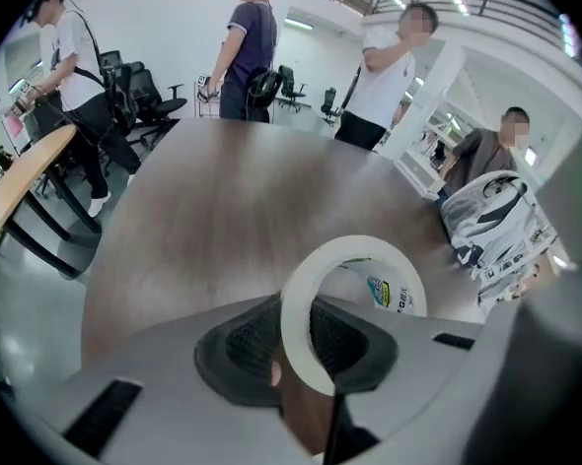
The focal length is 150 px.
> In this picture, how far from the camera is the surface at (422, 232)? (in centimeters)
Approx. 39.4 centimeters.
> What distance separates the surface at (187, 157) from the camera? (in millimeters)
Approx. 287 millimeters.
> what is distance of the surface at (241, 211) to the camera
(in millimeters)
Approx. 248 millimeters.
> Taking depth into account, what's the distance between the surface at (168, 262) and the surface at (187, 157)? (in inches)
Approx. 10.4 inches.
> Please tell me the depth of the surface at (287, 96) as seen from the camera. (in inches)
Approx. 128.3 inches.
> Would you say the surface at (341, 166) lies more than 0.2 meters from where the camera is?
Yes.
